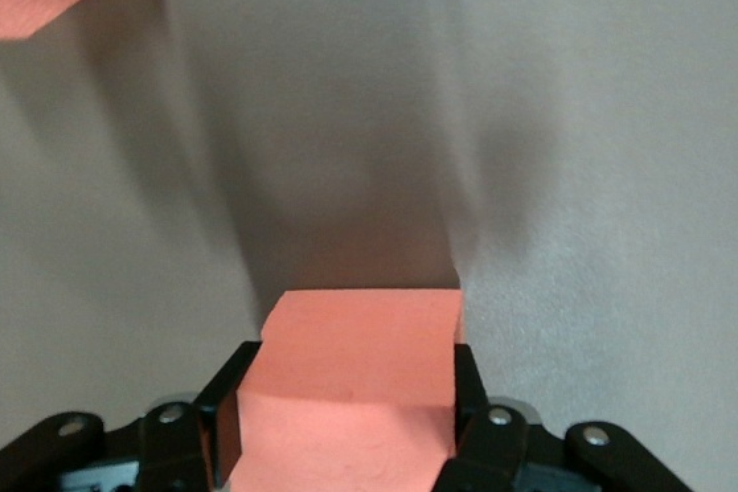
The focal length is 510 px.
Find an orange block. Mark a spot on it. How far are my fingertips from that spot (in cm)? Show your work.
Where the fingertips would meet: at (354, 384), depth: about 16.4 cm
Orange block: at (348, 389), depth: about 12.5 cm
Ahead = object depth - fingertip depth = 12.5 - 16.4 = -3.9 cm
Right of the fingertips: about 0.1 cm
Down from the fingertips: about -1.4 cm
Total distance = sqrt(ahead^2 + right^2 + down^2) = sqrt((-3.9)^2 + 0.1^2 + (-1.4)^2) = 4.1 cm
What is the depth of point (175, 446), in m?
0.10
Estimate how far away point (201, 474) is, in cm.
8.7
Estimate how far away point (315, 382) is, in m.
0.13
